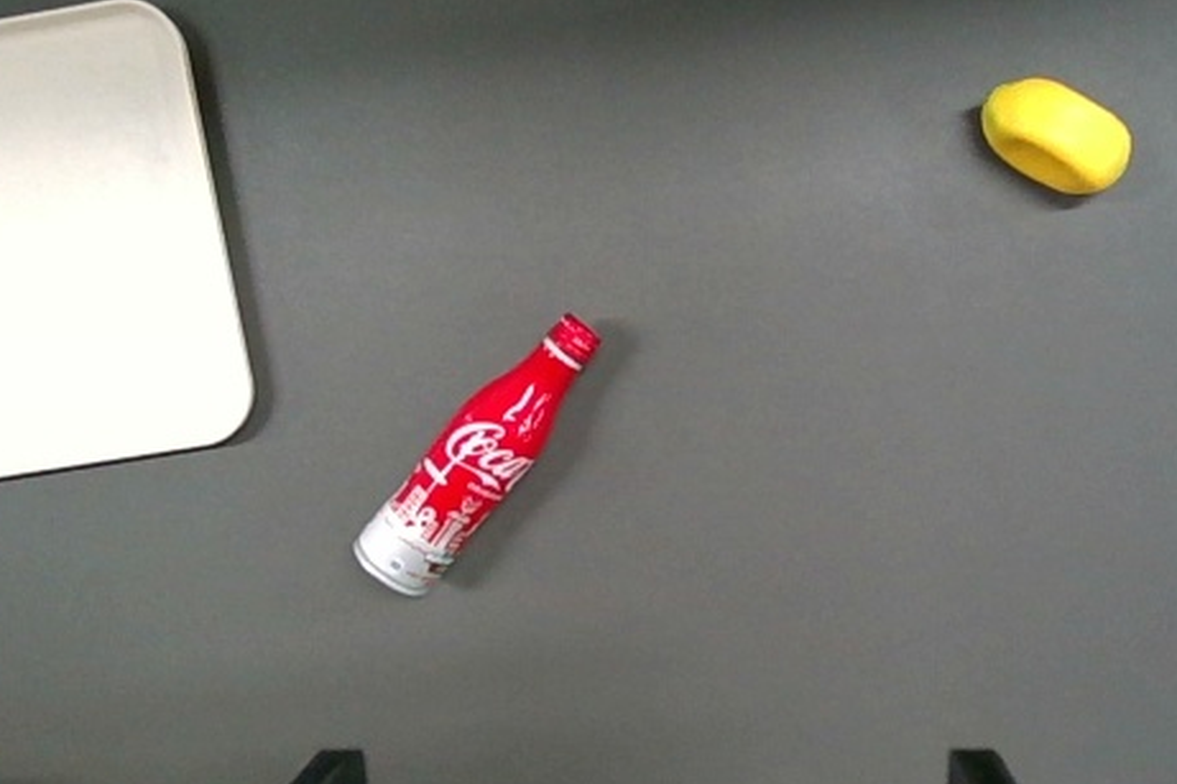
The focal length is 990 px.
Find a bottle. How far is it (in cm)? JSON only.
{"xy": [488, 443], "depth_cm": 55.0}
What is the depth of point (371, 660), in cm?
61.2
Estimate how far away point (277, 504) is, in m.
0.60
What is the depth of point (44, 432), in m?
0.60
